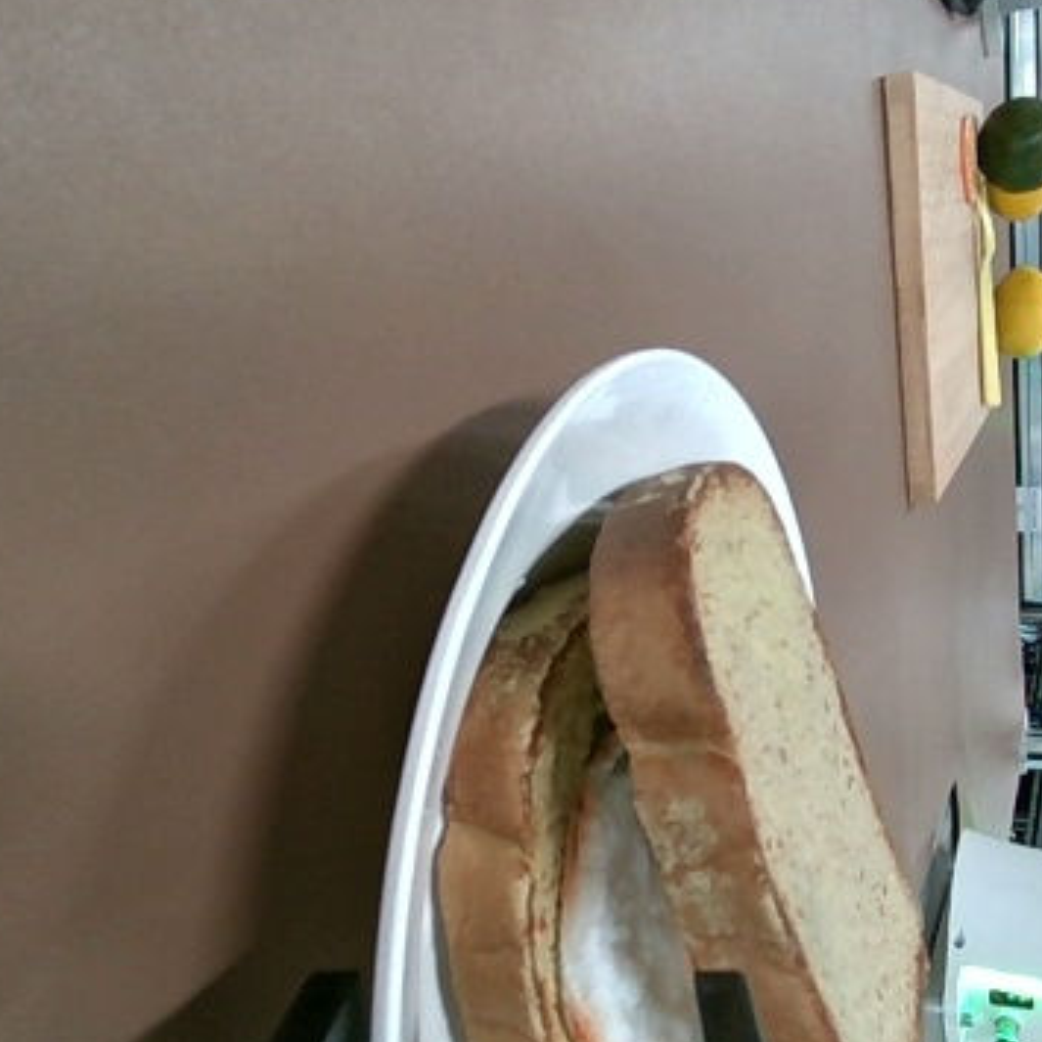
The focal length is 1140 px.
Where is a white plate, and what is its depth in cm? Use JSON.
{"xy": [658, 412], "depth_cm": 22.8}
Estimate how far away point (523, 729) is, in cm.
19.3
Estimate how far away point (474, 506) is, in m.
0.223
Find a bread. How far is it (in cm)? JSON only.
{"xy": [717, 679], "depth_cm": 18.2}
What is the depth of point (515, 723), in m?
0.193
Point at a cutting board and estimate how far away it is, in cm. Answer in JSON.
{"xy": [931, 215], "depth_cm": 65.5}
